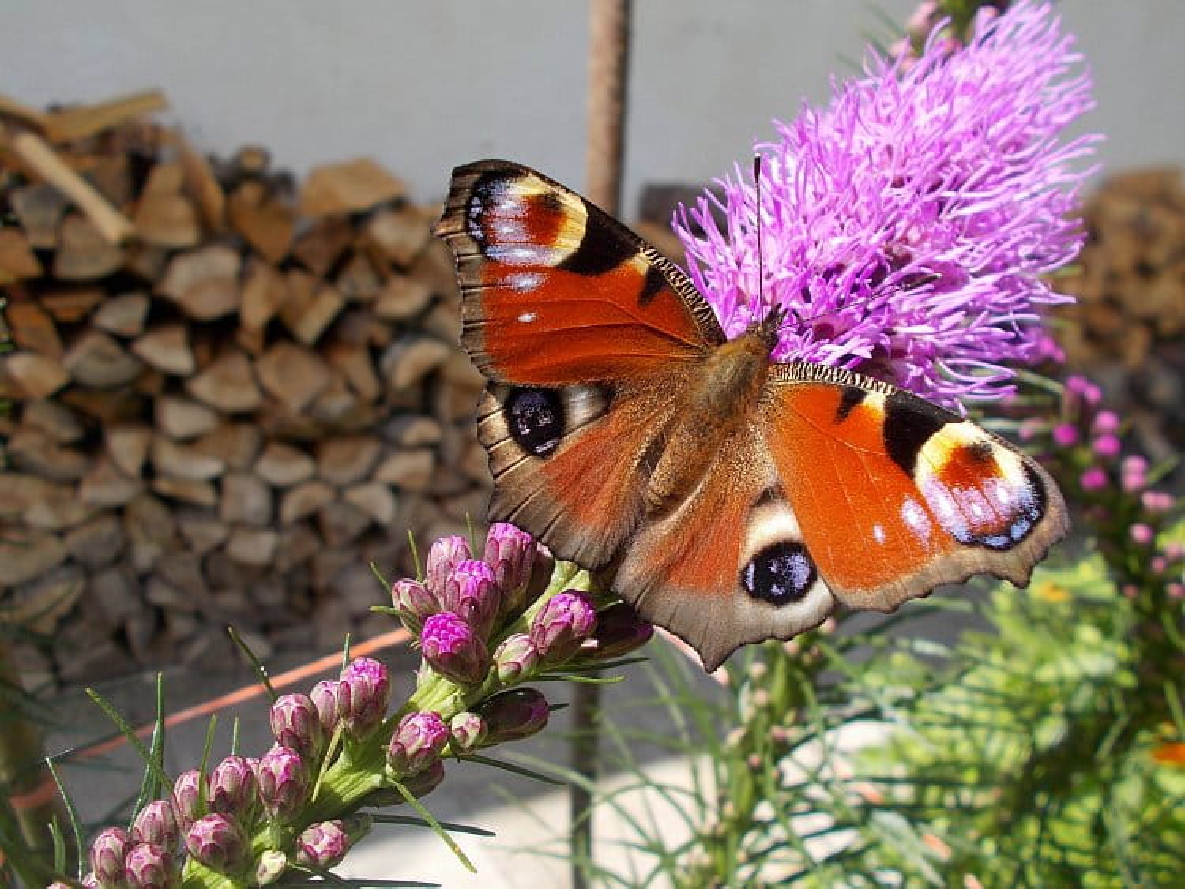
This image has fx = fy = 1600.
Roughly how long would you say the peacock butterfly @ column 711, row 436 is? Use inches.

about 2.2 inches

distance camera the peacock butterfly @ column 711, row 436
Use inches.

about 5.4 inches

